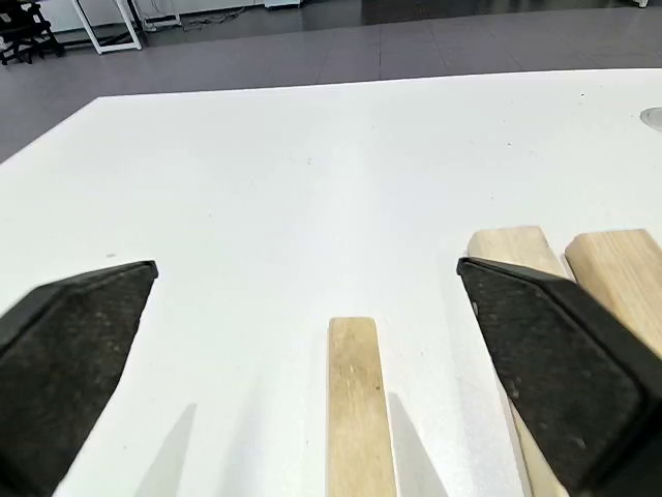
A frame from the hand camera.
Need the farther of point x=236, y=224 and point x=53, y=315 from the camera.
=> point x=236, y=224
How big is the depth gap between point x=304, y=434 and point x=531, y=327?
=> ~7.0 centimetres
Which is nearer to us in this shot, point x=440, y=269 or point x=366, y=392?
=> point x=366, y=392
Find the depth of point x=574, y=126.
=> ~29.9 centimetres
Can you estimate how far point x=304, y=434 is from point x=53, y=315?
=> ~10.9 centimetres
